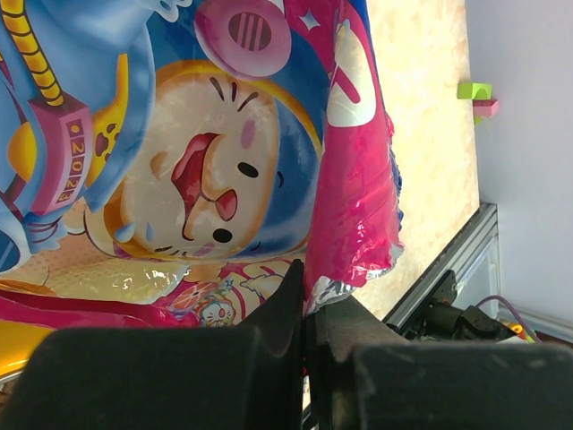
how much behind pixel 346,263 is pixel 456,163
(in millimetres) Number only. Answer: 563
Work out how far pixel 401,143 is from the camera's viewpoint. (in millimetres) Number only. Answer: 536
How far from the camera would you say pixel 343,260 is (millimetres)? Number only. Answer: 97
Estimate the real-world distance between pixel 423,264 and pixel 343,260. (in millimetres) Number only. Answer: 591
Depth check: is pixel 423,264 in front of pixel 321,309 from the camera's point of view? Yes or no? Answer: no
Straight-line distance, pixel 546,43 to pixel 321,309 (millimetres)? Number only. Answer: 720
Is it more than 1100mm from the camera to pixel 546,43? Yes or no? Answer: no
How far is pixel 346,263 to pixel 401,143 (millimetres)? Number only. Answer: 477
